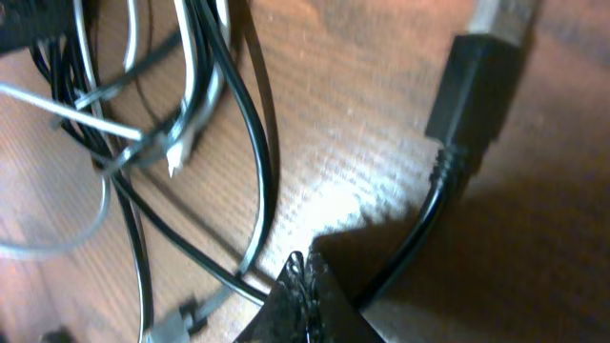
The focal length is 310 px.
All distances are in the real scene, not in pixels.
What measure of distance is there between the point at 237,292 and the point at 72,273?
15.5 centimetres

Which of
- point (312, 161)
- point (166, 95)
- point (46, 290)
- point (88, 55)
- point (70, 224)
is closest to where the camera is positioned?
point (312, 161)

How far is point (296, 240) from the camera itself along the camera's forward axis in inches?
3.92

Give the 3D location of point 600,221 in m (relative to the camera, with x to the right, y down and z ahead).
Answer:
(0.058, 0.010, 0.060)

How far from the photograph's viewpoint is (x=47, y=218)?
8.37 inches

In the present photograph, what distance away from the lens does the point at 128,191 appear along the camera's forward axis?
0.14 metres

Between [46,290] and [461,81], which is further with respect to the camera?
[46,290]

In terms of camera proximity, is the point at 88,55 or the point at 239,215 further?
the point at 88,55

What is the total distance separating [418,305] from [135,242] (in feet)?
0.43

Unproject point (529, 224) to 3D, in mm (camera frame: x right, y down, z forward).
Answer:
(49, 12, 66)

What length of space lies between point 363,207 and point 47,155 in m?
0.22

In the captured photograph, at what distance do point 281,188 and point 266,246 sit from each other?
0.072ft

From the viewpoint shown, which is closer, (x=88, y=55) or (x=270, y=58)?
(x=270, y=58)

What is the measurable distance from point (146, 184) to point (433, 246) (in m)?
0.12

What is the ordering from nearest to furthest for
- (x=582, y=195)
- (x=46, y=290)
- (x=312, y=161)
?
1. (x=582, y=195)
2. (x=312, y=161)
3. (x=46, y=290)

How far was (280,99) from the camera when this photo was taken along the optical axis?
9.8 centimetres

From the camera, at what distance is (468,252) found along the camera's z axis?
73mm

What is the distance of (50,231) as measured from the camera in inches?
8.36

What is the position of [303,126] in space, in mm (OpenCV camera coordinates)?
(0, -13, 94)

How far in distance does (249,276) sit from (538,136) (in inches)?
3.77

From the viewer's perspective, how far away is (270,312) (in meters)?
0.06

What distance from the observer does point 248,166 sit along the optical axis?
108 millimetres

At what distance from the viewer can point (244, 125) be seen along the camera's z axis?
0.351ft
